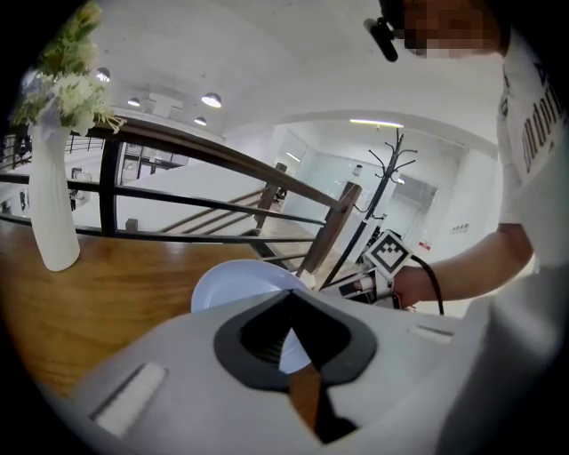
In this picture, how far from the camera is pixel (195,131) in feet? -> I'd say 15.1 feet.
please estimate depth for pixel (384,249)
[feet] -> I'd estimate 0.7 feet.
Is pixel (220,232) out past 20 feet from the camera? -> No.
